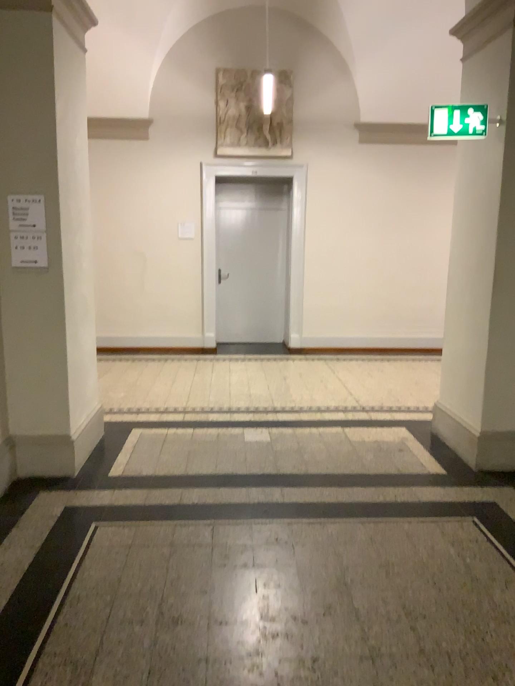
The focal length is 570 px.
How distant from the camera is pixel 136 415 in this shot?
4.77m

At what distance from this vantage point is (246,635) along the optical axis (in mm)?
2182

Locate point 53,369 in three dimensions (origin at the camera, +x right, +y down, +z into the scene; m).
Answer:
(-1.27, 0.22, 3.59)

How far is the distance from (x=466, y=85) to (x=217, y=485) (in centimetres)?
309

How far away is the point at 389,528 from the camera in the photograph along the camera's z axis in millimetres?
2990

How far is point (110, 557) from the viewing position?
2.69 metres

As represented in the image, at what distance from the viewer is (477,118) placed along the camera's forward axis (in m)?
3.61

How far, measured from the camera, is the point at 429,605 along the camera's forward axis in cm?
237

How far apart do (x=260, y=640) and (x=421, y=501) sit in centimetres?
148

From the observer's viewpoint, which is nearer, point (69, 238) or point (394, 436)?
point (69, 238)

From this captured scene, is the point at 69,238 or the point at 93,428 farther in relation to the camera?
the point at 93,428

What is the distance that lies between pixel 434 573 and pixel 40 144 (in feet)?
10.3

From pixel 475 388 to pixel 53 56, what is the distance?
3.36m

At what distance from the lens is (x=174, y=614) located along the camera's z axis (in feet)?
7.53

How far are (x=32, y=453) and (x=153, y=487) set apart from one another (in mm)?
843

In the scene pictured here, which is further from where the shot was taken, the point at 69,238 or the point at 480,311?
the point at 480,311

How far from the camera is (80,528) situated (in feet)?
9.71

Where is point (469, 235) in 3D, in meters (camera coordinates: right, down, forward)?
(1.49, -0.70, 4.00)

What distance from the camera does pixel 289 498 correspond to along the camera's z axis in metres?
3.29

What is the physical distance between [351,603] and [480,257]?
2.56 meters

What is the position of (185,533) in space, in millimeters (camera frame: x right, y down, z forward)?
(-364, 1011, 2918)

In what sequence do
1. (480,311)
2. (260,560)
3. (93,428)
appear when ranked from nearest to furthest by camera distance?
(260,560) → (480,311) → (93,428)

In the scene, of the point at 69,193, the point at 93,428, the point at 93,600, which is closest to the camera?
the point at 93,600
